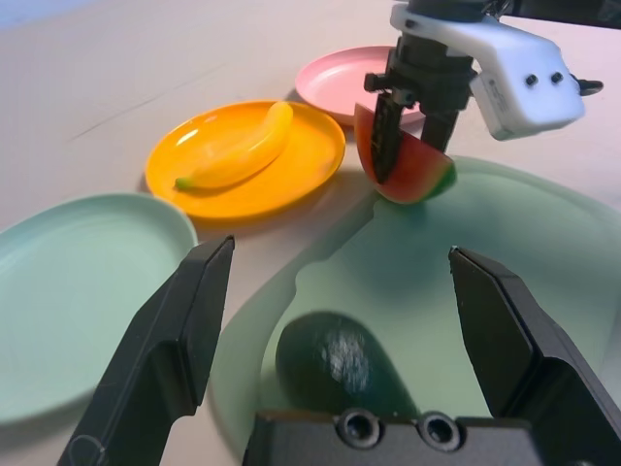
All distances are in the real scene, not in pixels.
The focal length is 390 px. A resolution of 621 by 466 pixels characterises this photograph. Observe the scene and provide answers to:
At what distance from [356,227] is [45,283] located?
26.7cm

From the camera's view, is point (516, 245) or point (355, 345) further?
point (516, 245)

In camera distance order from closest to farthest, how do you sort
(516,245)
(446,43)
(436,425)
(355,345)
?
(436,425)
(355,345)
(446,43)
(516,245)

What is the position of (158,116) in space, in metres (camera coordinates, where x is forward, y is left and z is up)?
(0.491, 0.194, 0.150)

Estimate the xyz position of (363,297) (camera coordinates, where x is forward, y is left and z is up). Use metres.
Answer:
(0.280, -0.039, -0.046)

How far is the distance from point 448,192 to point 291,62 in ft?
1.089

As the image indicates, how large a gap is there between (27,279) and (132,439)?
32.8cm

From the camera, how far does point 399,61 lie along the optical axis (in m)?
0.275

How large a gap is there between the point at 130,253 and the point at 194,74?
339 millimetres

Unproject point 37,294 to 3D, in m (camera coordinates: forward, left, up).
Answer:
(0.314, 0.224, -0.050)

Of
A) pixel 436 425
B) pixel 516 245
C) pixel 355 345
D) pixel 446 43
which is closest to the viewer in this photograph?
pixel 436 425

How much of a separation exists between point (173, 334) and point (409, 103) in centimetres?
25.4

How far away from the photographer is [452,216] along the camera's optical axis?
32.9cm

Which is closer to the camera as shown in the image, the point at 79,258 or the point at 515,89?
the point at 515,89

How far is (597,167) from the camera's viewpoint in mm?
355

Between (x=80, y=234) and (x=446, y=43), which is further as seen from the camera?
(x=80, y=234)

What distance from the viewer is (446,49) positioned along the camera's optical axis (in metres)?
0.247

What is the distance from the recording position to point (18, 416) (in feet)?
0.766

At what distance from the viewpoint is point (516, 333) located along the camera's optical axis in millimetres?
85

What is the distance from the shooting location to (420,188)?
304 mm

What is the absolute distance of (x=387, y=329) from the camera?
0.260 m

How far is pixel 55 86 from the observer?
583mm

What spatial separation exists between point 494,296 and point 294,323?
0.119m
